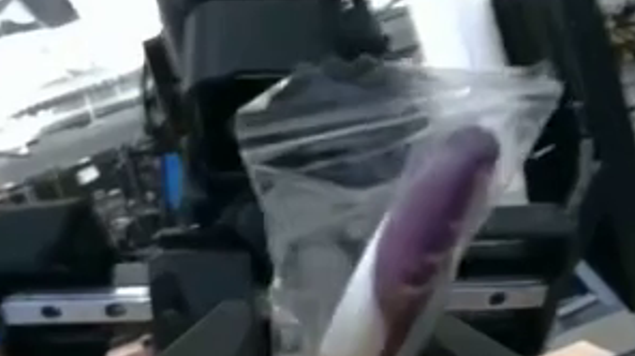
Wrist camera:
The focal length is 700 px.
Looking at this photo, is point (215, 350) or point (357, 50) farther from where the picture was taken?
point (357, 50)
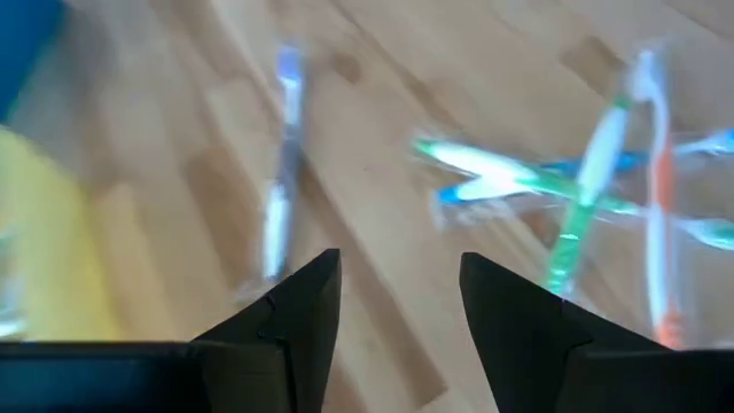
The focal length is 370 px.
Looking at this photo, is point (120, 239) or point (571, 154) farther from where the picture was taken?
point (120, 239)
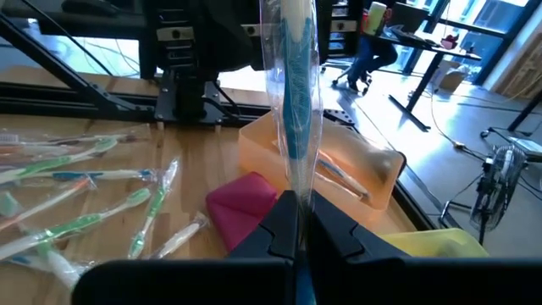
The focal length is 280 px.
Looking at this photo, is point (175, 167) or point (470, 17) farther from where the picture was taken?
point (470, 17)
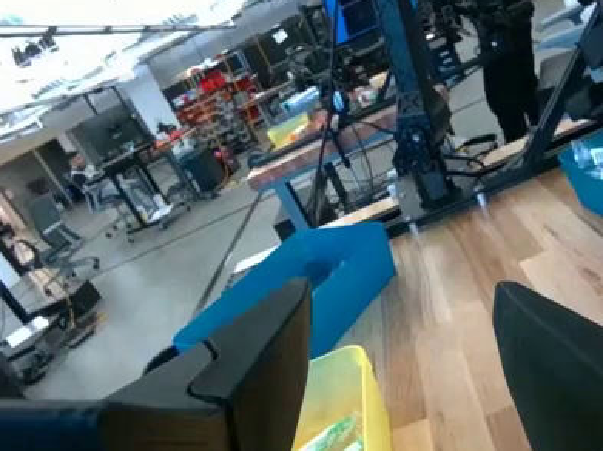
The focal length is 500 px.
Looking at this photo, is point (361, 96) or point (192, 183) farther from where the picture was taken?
point (192, 183)
